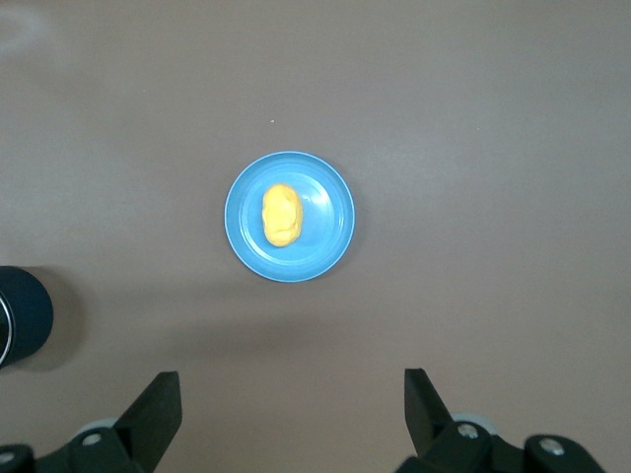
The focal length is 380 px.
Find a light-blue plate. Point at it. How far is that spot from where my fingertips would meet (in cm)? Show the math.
Where the fingertips would meet: pixel (292, 376), depth ≈ 16.4 cm
Light-blue plate: pixel (322, 241), depth ≈ 59.1 cm
Forward = object depth − fingertip depth = 59.1 − 16.4 = 42.7 cm
Right of the fingertips ≈ 1.9 cm
Down from the fingertips ≈ -5.4 cm
Total distance = √(forward² + right² + down²) = √(42.7² + 1.9² + (-5.4)²) = 43.1 cm
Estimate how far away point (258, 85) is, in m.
0.591
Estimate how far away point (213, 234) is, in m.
0.607
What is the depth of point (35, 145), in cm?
61.4
